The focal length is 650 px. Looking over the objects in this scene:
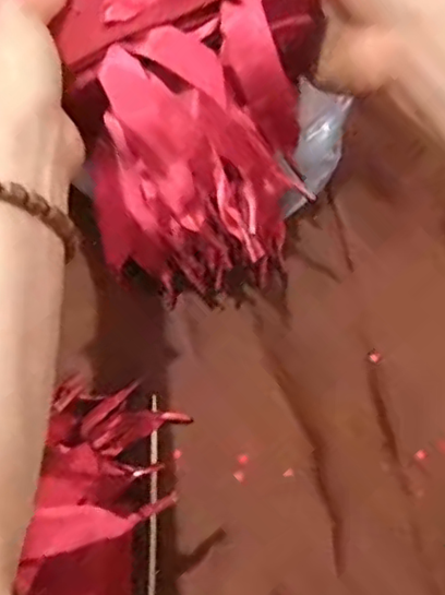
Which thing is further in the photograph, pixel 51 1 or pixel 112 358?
pixel 112 358

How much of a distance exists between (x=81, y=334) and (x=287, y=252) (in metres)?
0.135

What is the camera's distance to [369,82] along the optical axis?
0.334 metres

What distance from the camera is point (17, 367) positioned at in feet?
0.778

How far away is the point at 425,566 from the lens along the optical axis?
0.358 meters

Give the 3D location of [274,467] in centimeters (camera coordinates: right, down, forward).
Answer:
(3.1, 10.1, 37.6)

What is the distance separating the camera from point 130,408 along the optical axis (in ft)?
1.252

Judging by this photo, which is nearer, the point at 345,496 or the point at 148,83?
the point at 148,83

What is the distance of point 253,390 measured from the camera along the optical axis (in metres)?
0.388

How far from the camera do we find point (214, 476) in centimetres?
37.6

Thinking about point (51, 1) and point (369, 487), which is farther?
point (369, 487)

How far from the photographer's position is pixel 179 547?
369 mm

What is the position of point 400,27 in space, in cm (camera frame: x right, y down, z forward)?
(8.2, -12.2, 30.9)

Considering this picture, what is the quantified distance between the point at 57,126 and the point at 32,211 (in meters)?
0.049

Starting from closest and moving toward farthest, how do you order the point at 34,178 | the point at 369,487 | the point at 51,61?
the point at 34,178 < the point at 51,61 < the point at 369,487

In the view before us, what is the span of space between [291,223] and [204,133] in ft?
0.361

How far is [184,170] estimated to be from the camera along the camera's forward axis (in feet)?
1.091

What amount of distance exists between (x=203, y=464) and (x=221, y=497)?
22mm

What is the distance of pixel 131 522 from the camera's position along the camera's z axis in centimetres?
28.3

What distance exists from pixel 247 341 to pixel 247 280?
38mm

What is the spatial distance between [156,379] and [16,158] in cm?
16.4

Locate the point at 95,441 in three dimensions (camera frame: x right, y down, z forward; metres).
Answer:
(-0.072, 0.083, 0.369)

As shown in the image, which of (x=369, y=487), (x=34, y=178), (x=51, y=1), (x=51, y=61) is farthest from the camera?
(x=369, y=487)
